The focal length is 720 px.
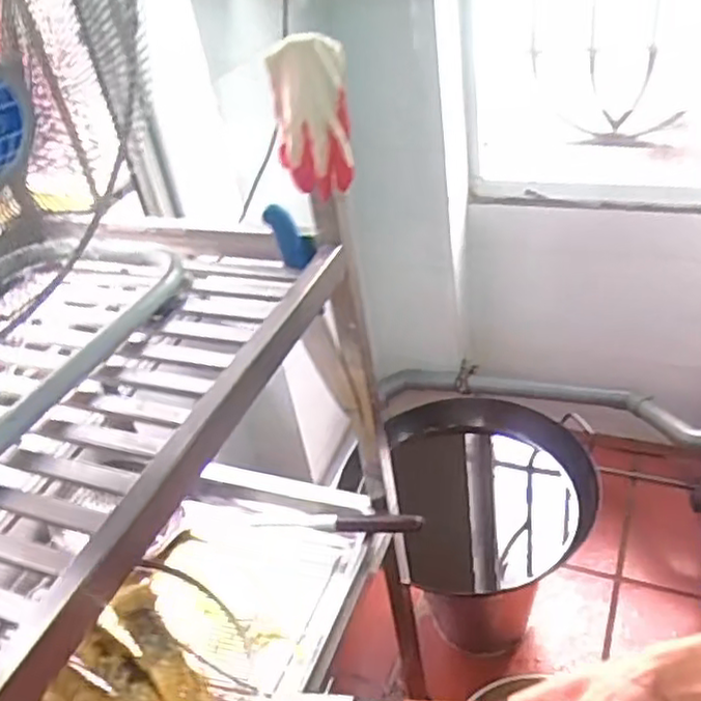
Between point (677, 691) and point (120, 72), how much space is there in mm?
1047

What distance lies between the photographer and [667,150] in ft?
5.33

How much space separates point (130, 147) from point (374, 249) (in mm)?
614

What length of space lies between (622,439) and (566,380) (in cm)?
26.6

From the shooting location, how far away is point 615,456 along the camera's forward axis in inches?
74.08

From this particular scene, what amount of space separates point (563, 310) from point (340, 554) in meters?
0.94

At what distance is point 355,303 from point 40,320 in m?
0.37

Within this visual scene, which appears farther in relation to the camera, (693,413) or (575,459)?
(693,413)

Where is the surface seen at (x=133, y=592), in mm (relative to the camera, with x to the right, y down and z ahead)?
(-226, 252, 746)

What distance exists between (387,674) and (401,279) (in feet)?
2.83

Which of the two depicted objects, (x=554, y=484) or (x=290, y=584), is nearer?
(x=290, y=584)

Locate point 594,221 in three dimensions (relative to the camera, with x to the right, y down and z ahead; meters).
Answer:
(0.570, -0.301, 1.675)

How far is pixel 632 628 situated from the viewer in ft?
5.08

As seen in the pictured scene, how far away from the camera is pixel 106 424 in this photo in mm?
657

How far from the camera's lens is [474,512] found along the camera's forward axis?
232.2cm

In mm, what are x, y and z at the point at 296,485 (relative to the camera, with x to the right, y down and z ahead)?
(-85, 212, 1127)

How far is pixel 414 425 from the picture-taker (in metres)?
1.56

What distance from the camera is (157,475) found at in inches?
22.29

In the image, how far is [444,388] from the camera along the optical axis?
1922 millimetres

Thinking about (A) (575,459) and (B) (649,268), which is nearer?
(A) (575,459)

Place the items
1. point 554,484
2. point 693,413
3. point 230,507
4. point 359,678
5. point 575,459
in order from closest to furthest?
point 230,507, point 575,459, point 359,678, point 693,413, point 554,484

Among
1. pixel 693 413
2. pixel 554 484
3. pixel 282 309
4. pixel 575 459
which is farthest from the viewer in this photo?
pixel 554 484

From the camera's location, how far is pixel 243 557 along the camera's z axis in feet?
3.71
